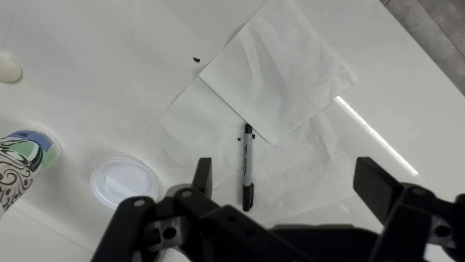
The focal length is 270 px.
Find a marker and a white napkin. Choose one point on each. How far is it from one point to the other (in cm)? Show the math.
Marker: pixel (247, 186), depth ≈ 36.4 cm
White napkin: pixel (277, 74), depth ≈ 29.2 cm
Offset across the image ≈ 14.0 cm
Depth offset = 36.4 - 29.2 = 7.2 cm
Straight-line distance = √(offset across the image² + depth offset²) = √(14.0² + 7.2²) = 15.7 cm
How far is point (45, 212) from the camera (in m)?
0.474
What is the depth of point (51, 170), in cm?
41.5
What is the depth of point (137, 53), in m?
0.303
